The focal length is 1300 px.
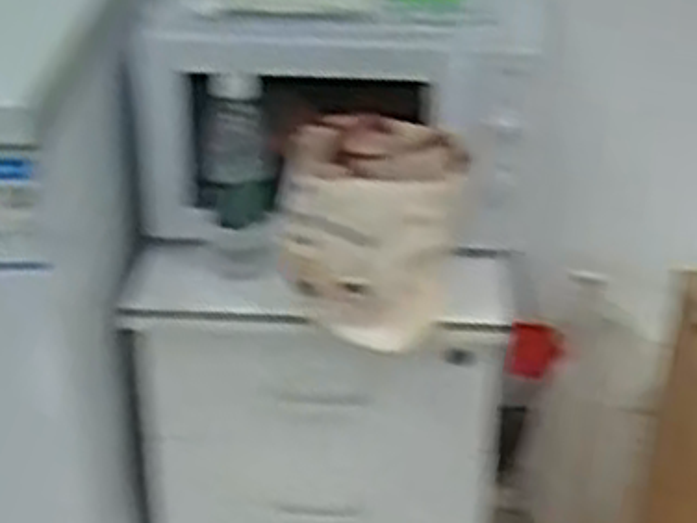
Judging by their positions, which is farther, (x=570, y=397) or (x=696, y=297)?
(x=570, y=397)

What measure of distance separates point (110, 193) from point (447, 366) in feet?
1.330

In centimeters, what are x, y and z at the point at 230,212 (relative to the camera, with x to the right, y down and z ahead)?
(-12.5, -5.2, 139.5)

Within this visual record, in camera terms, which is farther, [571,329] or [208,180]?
[571,329]

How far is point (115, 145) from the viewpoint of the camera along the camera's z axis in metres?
1.394

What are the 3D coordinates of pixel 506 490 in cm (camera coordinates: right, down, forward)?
(23.1, 33.4, 188.6)

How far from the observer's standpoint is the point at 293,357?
136.6cm

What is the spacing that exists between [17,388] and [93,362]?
87 millimetres

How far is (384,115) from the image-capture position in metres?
1.329

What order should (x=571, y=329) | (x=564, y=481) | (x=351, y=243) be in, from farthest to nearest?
(x=564, y=481), (x=571, y=329), (x=351, y=243)

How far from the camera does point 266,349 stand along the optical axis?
54.12 inches

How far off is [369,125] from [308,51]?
10.0 cm

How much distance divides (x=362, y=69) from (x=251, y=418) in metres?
0.400

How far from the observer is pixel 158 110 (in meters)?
1.376

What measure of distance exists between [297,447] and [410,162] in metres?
0.368

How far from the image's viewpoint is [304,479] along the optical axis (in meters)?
1.479

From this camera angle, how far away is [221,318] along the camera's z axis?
1.360 meters

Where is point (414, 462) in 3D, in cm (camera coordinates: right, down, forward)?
(7.3, 22.4, 144.8)

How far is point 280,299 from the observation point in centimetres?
132.9

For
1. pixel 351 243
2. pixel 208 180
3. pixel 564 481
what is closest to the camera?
pixel 351 243

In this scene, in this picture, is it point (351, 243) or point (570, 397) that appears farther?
point (570, 397)

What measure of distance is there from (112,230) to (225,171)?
146 mm

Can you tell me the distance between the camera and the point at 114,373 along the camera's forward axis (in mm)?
1398
